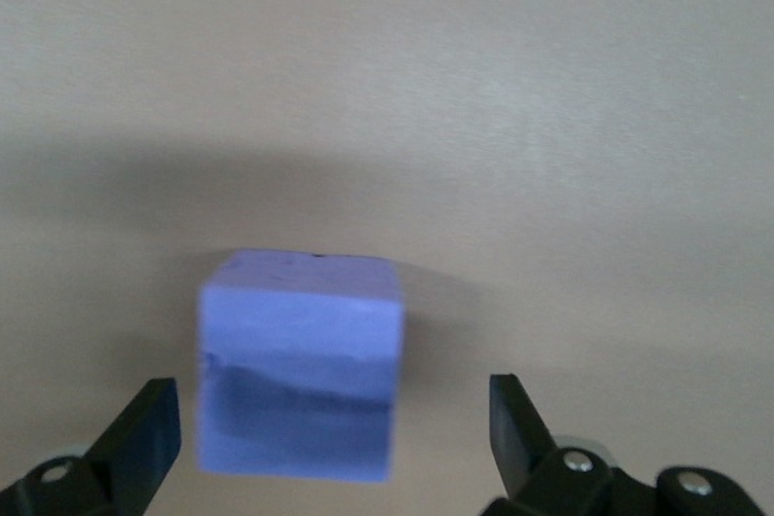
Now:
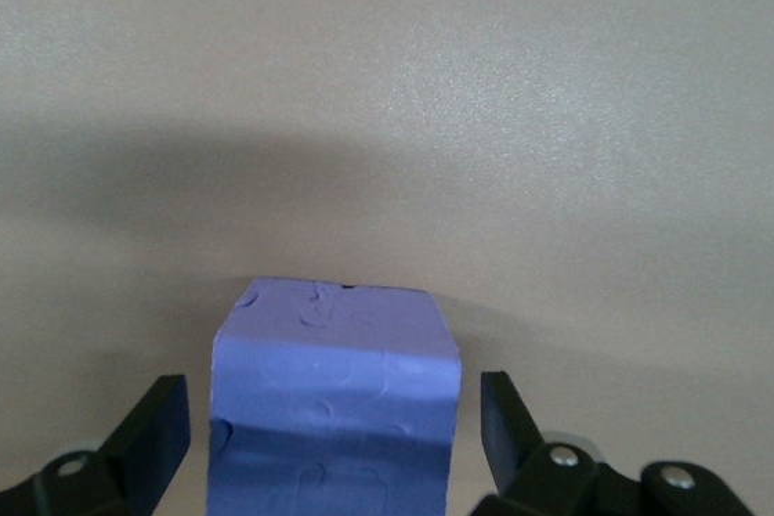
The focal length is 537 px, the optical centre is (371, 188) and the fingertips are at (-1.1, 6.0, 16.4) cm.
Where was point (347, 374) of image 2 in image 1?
[308, 313]
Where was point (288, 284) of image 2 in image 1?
[266, 253]
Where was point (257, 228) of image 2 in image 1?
[242, 217]
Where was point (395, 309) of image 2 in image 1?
[358, 271]
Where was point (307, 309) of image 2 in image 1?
[281, 269]
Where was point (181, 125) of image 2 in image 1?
[175, 125]
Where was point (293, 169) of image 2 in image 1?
[274, 165]
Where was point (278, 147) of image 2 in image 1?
[260, 148]
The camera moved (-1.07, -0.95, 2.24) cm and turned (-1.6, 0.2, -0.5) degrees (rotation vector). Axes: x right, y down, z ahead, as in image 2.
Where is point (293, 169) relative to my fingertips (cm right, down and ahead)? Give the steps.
Same point in image 1: (274, 165)
Lens distortion: small
With the camera's turn undone = (274, 165) rotated by (1.6, -0.2, 0.5) degrees = (272, 149)
Shift in x = 272 − 293 = -21 px
Pixels from centre = 272 − 371 = -99 px
Depth = (focal length × move right − pixels from centre × move ahead) / shift = (537 × (-1.07) − (-99) × 2.24) / (-21) = (-574.59 − (-221.76)) / (-21) = -352.83 / (-21) = 16.8 cm
Right of the camera = (x − centre x) × depth / focal length = (293 − 371) × 16.8 / 537 = -2.4 cm
Down from the camera = (y − centre y) × depth / focal length = (169 − 188) × 16.8 / 537 = -0.6 cm
Offset = (right, down, depth) − fingertips = (-2.4, -0.6, 16.8) − (-1.1, 6.0, 16.4) = (-1.3, -6.6, 0.4) cm
Between the fingers? no
